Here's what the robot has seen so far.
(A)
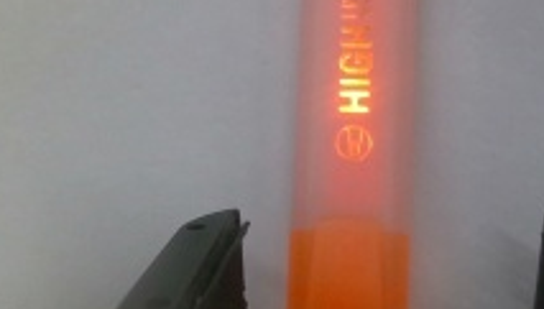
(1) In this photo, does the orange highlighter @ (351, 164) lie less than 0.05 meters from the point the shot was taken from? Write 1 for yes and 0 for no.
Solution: 0
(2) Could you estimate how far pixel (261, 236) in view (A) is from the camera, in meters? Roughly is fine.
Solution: 0.12 meters
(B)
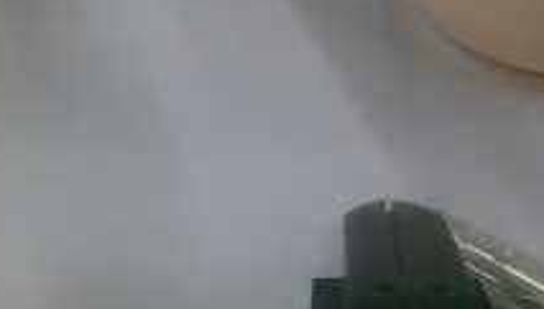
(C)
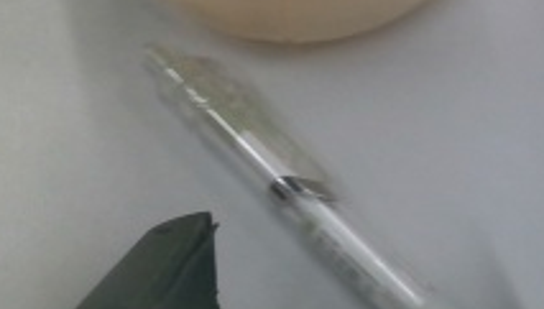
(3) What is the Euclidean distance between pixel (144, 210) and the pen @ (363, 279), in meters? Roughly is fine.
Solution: 0.06 meters
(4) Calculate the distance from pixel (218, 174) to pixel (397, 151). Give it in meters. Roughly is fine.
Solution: 0.05 meters
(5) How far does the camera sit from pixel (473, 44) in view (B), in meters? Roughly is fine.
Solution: 0.13 meters
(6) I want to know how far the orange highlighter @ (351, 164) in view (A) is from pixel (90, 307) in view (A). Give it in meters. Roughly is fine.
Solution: 0.07 meters
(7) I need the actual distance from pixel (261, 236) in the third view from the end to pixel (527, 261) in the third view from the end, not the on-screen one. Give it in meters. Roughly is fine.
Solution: 0.06 meters
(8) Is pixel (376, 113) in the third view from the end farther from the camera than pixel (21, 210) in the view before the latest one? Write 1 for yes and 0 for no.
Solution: 0
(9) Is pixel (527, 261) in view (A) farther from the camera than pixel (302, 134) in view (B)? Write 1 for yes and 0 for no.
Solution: 0
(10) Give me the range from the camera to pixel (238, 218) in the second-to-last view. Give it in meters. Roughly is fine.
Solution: 0.13 meters
